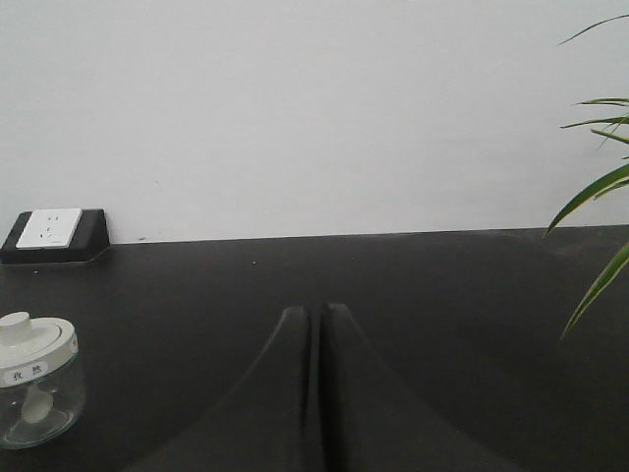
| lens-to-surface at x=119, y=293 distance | 67.4 centimetres |
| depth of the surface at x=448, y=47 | 79.8 centimetres |
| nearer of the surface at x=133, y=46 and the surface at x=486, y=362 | the surface at x=486, y=362 |
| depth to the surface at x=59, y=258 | 80.5 centimetres |
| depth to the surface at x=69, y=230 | 82.6 centimetres |
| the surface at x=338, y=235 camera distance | 88.4 centimetres |
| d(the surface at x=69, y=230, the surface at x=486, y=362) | 69.4 centimetres |
